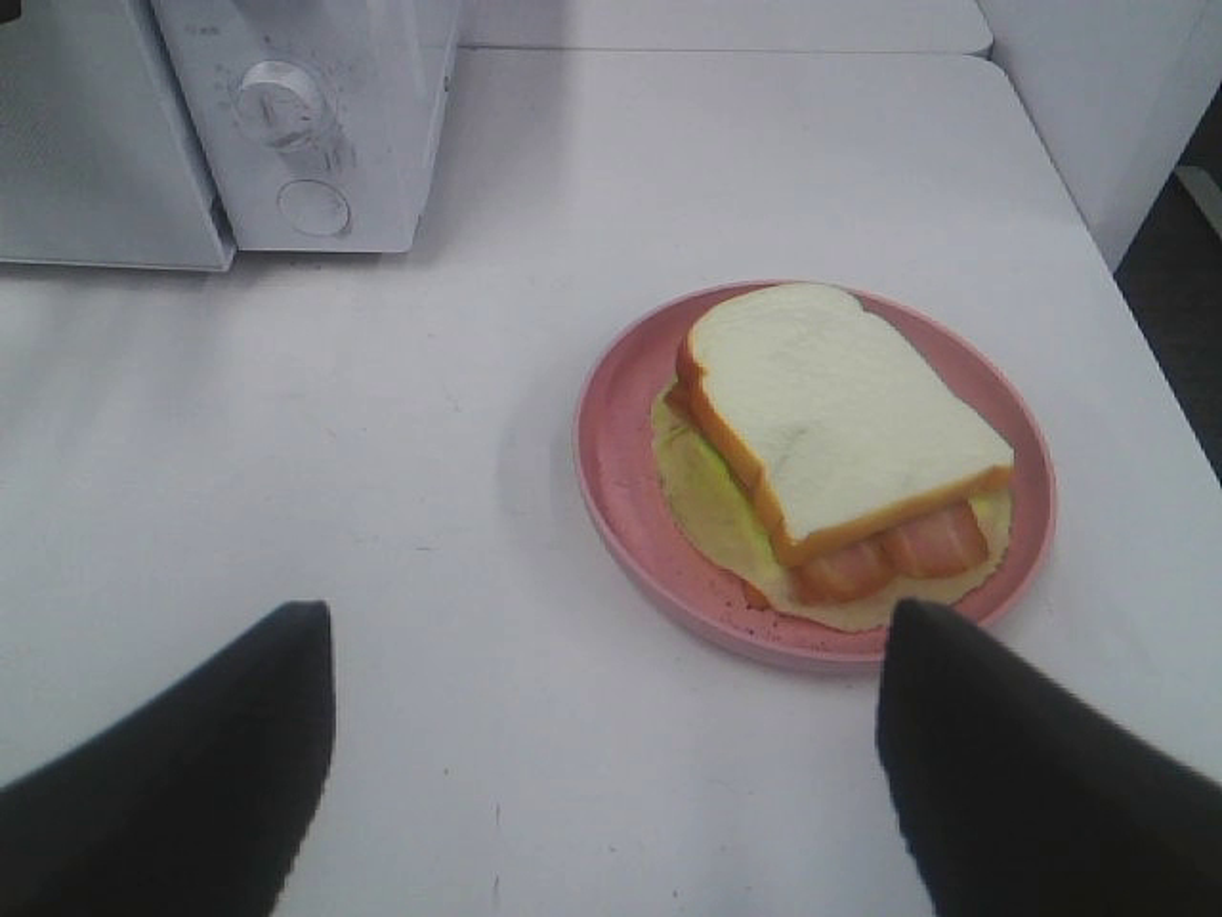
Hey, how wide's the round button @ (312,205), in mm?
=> Approximately 35 millimetres
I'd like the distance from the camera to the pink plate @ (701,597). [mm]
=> Approximately 395 millimetres
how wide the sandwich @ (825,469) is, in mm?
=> Approximately 161 millimetres
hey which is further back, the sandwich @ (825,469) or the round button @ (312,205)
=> The round button
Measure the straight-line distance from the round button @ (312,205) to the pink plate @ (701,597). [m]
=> Approximately 0.282 metres
